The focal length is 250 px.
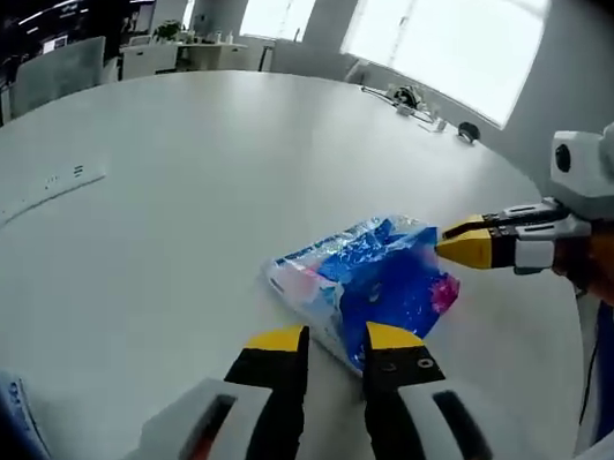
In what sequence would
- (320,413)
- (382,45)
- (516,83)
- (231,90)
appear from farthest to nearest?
(382,45) → (516,83) → (231,90) → (320,413)

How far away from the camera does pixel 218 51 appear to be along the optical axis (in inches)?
88.09

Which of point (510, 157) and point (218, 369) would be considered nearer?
point (218, 369)

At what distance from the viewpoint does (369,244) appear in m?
0.195

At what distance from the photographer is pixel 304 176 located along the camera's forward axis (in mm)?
274

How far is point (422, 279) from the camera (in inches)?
7.02

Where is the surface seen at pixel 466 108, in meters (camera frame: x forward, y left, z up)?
(1.437, -1.239, 0.958)

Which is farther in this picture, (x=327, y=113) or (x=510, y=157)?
(x=510, y=157)

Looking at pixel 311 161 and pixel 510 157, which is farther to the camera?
pixel 510 157

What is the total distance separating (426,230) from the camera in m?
0.186

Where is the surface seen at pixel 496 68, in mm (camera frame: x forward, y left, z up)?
(1113, -1416, 1242)

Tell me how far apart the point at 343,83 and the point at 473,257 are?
47.40 inches

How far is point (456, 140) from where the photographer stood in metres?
0.817

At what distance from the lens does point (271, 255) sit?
181 millimetres

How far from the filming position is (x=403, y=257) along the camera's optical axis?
6.64 inches

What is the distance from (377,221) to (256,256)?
0.120m

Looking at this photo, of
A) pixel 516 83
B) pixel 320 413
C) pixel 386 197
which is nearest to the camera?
pixel 320 413

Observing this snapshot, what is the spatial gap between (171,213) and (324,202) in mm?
149

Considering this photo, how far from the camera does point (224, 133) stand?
314mm

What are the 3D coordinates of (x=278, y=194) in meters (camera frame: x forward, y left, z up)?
(0.237, 0.028, 0.035)

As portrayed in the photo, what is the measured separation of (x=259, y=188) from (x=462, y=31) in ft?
7.266

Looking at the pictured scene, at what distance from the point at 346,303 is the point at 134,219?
0.585ft

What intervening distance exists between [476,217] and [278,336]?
0.616ft
